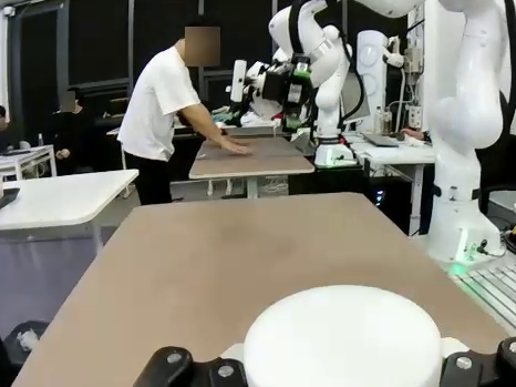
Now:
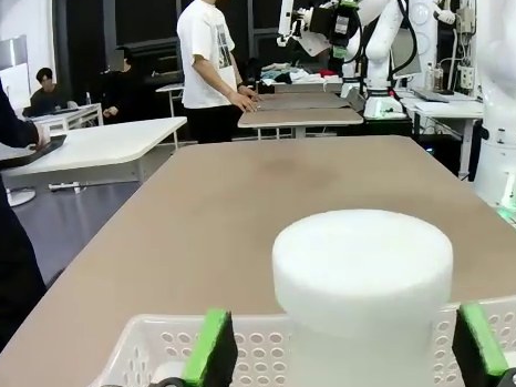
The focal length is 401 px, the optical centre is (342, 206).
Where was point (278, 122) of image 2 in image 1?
[230, 172]
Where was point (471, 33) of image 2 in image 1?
[418, 73]
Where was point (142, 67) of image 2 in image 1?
[93, 107]
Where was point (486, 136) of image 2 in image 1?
[439, 194]
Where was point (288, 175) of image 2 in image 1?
[244, 244]
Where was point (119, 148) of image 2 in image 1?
[72, 205]
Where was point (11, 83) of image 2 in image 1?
out of view
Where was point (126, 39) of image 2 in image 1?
[78, 79]
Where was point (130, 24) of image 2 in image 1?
[82, 64]
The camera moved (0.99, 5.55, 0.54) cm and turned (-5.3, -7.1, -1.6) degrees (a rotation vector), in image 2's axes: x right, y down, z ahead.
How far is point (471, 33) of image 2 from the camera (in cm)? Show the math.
In image 1: (418, 73)
Lens distortion: too large to triangulate
Estimated depth ≈ 447.8 cm
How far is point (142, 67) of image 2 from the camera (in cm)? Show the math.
In image 1: (93, 107)
Lens distortion: too large to triangulate
Estimated depth ≈ 409.2 cm
